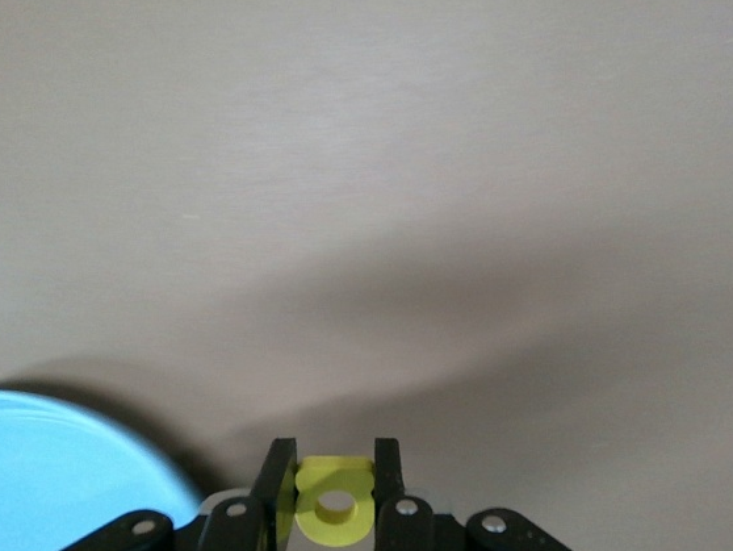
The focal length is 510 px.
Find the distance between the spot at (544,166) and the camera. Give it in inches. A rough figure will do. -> 8 in
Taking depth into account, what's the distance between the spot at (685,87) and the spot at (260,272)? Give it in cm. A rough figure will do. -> 18 cm
